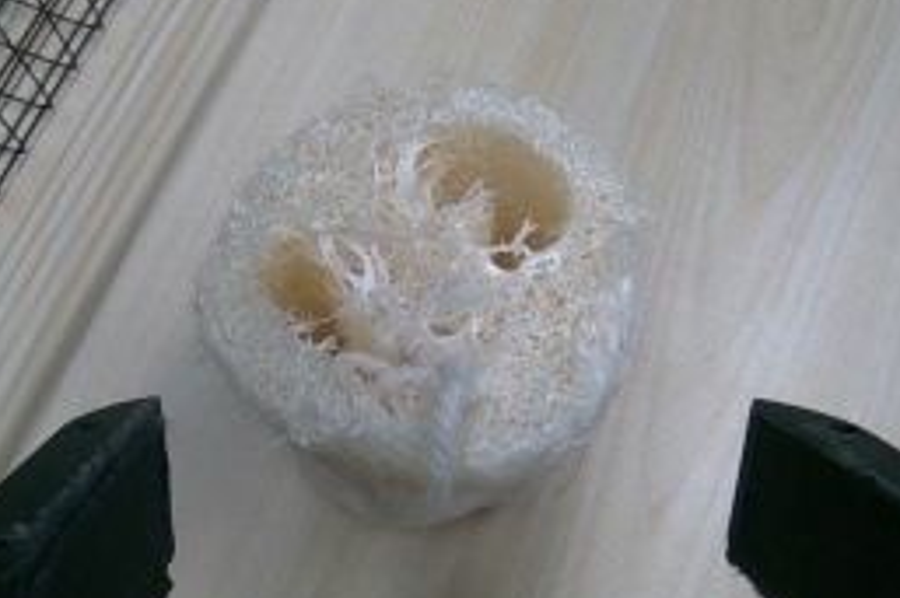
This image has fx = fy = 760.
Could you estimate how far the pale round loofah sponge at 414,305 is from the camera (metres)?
0.098 metres
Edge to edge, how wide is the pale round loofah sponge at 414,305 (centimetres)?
5.7 centimetres
